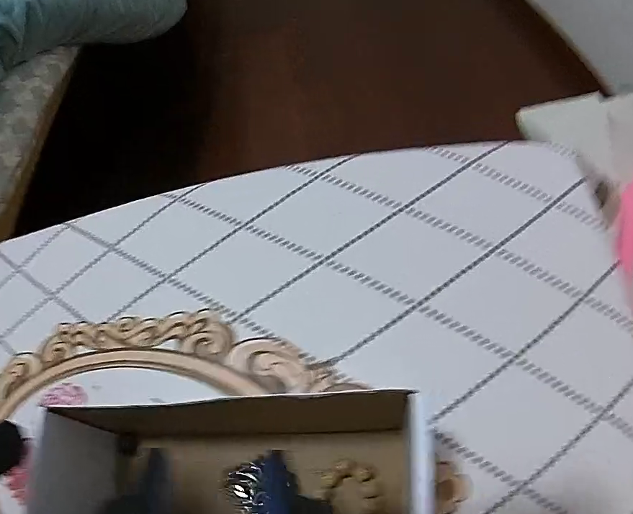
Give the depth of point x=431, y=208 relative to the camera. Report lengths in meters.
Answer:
0.280 meters
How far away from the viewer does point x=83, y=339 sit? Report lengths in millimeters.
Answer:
277 millimeters
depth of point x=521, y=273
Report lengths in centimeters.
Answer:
24.8 centimeters
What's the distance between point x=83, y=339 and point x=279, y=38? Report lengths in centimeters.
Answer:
118.0 centimeters
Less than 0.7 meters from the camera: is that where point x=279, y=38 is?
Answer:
no
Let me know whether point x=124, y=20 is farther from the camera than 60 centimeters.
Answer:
yes
